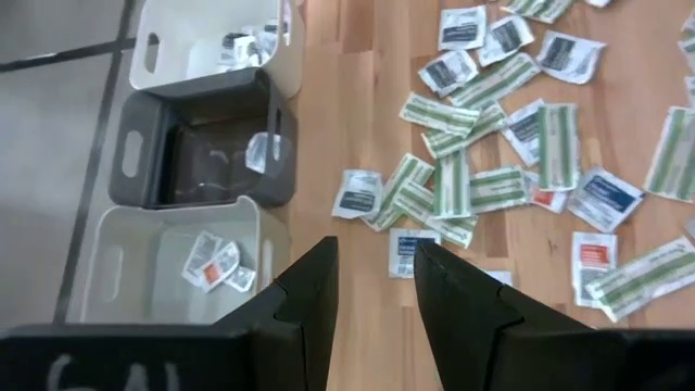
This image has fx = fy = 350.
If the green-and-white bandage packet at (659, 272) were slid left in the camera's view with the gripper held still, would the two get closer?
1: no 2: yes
2
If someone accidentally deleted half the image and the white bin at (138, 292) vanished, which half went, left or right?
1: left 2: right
1
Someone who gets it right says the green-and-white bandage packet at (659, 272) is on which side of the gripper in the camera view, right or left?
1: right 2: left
1
